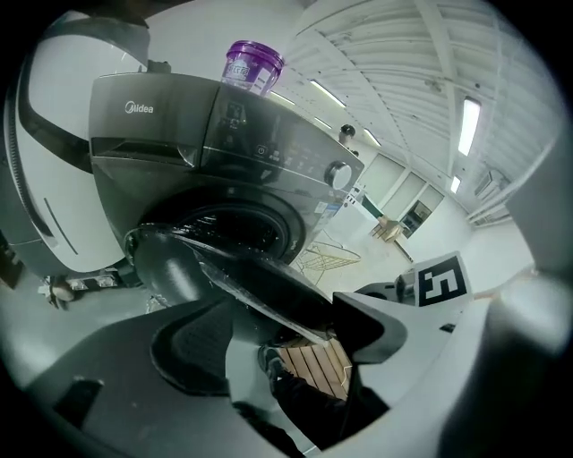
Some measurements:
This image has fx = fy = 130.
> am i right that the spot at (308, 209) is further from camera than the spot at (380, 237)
no
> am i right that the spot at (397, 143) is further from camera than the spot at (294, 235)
yes
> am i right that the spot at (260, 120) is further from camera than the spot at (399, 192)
no
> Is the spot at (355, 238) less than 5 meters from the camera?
yes
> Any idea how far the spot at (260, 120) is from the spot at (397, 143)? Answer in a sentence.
Measured in 3D, the distance from the spot at (260, 120) to the spot at (397, 143) is 5.51 meters.
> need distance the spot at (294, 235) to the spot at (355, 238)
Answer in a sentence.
The vector from the spot at (294, 235) to the spot at (355, 238) has a length of 2.78 meters.
